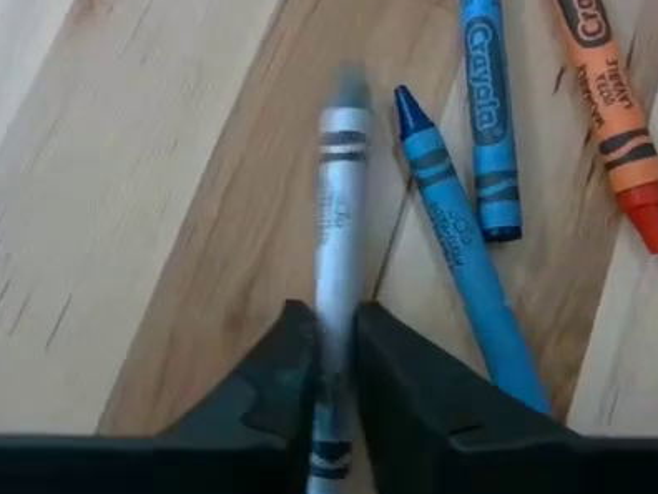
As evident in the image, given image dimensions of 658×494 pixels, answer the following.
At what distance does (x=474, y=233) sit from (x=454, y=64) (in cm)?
3.5

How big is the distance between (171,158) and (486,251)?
0.06 m

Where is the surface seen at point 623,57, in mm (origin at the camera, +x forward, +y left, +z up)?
(107, -57, 37)

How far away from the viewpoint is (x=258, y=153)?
100 millimetres

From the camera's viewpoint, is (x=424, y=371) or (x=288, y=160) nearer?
(x=424, y=371)

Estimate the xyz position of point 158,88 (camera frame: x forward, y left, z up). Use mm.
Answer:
(100, 33, 30)

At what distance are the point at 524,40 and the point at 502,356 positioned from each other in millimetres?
61

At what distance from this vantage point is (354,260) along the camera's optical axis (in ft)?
0.31

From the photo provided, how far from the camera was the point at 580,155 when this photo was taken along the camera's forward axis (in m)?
0.10

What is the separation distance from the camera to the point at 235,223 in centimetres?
9.9

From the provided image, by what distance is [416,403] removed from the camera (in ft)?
0.23

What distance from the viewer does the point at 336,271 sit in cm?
9.3

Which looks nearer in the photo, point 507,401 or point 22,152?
point 507,401

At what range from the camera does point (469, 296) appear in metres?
0.09

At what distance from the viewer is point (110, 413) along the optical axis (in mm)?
94

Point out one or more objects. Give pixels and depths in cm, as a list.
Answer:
- grey crayon (339, 198): 9.3 cm
- orange crayon (602, 92): 10.3 cm

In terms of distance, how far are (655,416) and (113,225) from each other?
0.342 feet
